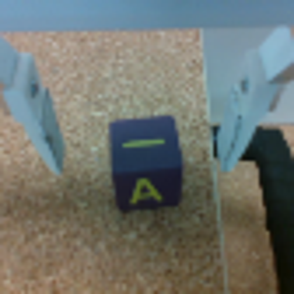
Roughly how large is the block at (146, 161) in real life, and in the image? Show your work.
Real size ≈ 4.6 cm
Edges: (143, 121), (150, 208)
Size in the image = √((150 - 143)² + (208 - 121)²) = 87 px
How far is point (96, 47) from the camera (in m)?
0.30
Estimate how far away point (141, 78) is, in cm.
27.1
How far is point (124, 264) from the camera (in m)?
0.18
